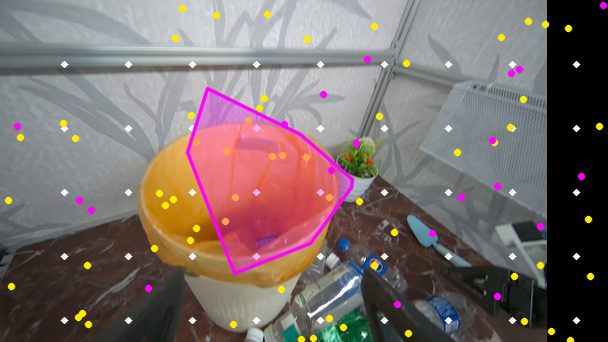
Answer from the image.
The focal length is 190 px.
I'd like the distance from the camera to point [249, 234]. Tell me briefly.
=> Depth: 0.489 meters.
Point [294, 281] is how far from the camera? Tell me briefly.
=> 0.305 meters, roughly.
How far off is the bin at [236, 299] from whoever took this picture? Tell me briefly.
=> Approximately 0.247 meters.
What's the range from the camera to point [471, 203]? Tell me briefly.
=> Approximately 0.591 meters.
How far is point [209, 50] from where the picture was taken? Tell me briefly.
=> Somewhere near 0.425 meters.
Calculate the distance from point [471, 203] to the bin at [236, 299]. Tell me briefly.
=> 0.746 meters
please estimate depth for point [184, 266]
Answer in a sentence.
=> The camera is 0.187 meters from point [184, 266].
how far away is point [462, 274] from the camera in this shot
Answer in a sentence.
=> I'd say 0.321 meters.
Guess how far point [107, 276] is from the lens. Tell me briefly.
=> About 0.429 meters from the camera.
